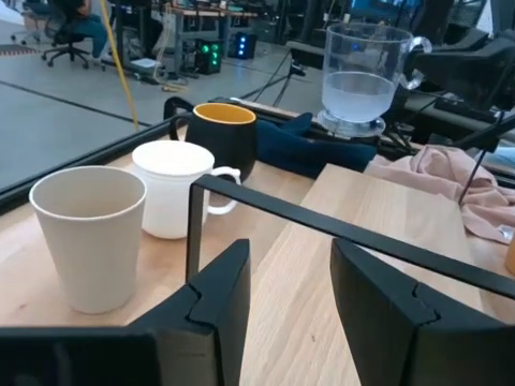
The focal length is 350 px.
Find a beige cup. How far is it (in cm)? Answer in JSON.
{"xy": [87, 198], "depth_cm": 29.8}
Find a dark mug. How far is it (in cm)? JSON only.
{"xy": [220, 122], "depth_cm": 45.7}
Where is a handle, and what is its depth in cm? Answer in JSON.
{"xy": [418, 41], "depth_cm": 31.4}
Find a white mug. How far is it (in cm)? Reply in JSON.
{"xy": [173, 161], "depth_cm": 37.7}
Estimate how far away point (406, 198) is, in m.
0.49
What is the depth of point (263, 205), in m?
0.14
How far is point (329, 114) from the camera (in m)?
0.34
